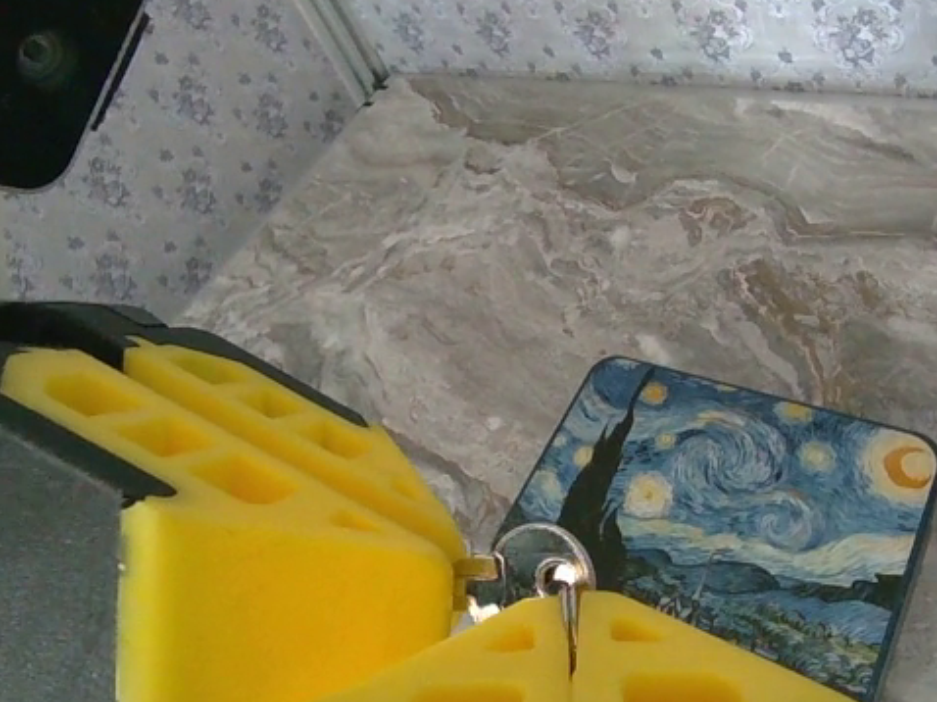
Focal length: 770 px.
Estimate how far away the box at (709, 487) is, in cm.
34.6
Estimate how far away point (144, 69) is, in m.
0.69
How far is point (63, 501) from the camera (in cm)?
8.0
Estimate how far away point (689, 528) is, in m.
0.34
